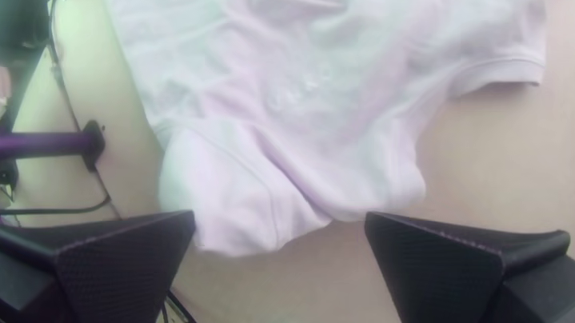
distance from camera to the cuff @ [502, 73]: 17.1 centimetres
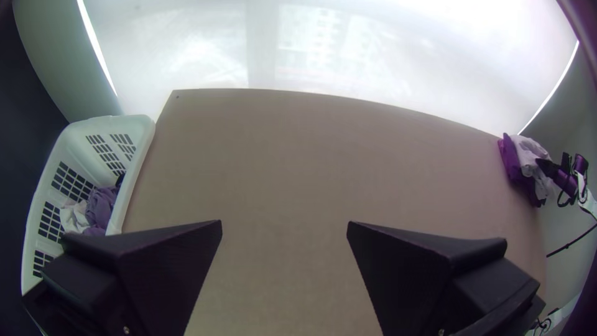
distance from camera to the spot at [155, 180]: 30.9 centimetres
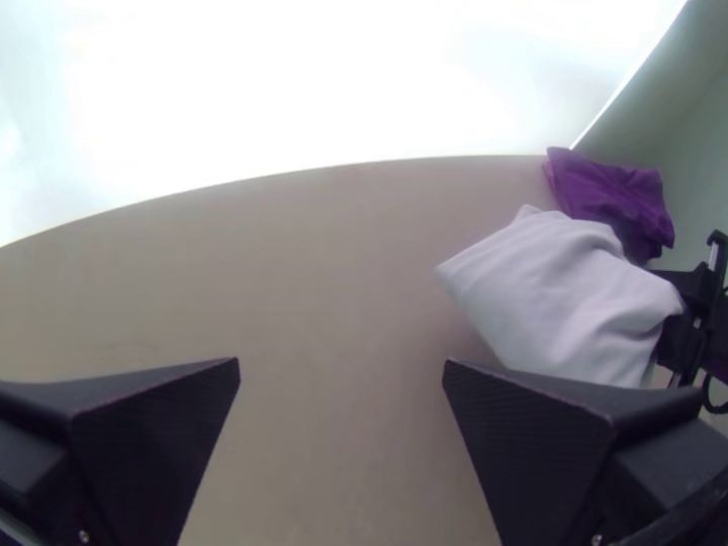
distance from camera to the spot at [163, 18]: 30.1 centimetres
